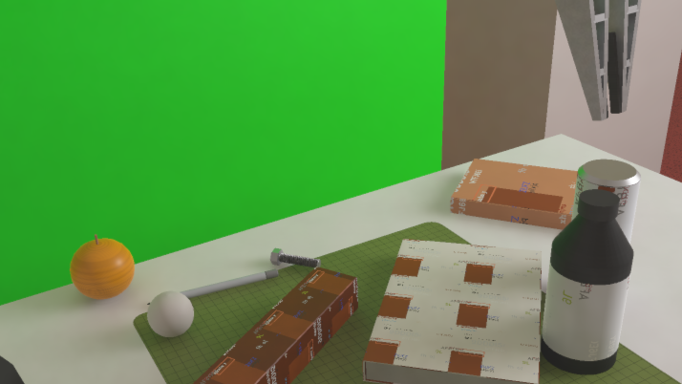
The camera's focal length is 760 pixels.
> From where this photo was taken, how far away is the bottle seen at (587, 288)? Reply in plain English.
60.8 cm or so.
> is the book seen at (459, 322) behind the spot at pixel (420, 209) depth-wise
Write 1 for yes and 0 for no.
0
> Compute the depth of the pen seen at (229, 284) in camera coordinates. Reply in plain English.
It's about 77.3 cm away.
